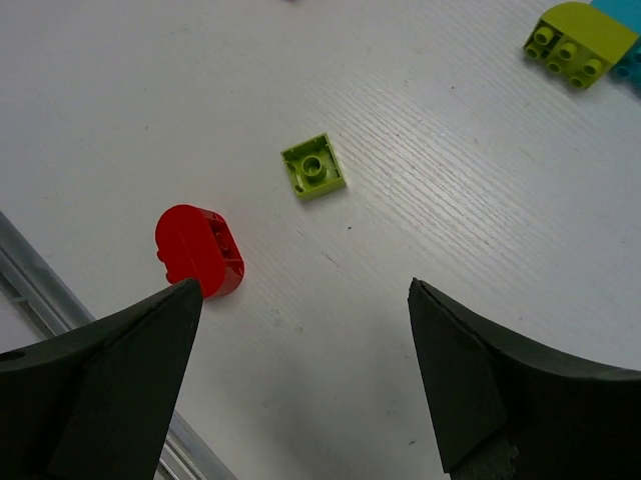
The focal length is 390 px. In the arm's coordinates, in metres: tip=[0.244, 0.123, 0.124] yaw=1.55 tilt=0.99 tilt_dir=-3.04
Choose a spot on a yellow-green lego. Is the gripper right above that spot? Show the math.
Yellow-green lego: pixel (577, 40)
Spot straight below the gripper: (342, 286)
Offset right in the image ≈ 0.134 m
Offset up in the image ≈ 0.136 m
Image right, in the arm's axes = (cos(yaw), sin(yaw)) = (cos(1.55), sin(1.55)) = (0.021, 1.000)
Image up, in the arm's axes = (-sin(yaw), cos(yaw)) = (-1.000, 0.021)
Move = offset right × image right + offset up × image up = 0.134 × (0.021, 1.000) + 0.136 × (-1.000, 0.021) = (-0.133, 0.137) m
Target = tip + move = (0.244, 0.123) + (-0.133, 0.137) = (0.111, 0.260) m
Distance to move = √((-0.133)² + 0.137²) = 0.191 m
Lined up (within 0.02 m)? 0.191 ≥ 0.02, so no
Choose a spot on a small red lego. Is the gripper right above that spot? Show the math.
Small red lego: pixel (194, 240)
Spot straight below the gripper: (342, 286)
Offset right in the image ≈ -0.091 m
Offset up in the image ≈ 0.029 m
Image right, in the arm's axes = (cos(yaw), sin(yaw)) = (cos(1.55), sin(1.55)) = (0.021, 1.000)
Image up, in the arm's axes = (-sin(yaw), cos(yaw)) = (-1.000, 0.021)
Move = offset right × image right + offset up × image up = -0.091 × (0.021, 1.000) + 0.029 × (-1.000, 0.021) = (-0.031, -0.090) m
Target = tip + move = (0.244, 0.123) + (-0.031, -0.090) = (0.213, 0.033) m
Distance to move = √((-0.031)² + (-0.090)²) = 0.095 m
Lined up (within 0.02 m)? 0.095 ≥ 0.02, so no
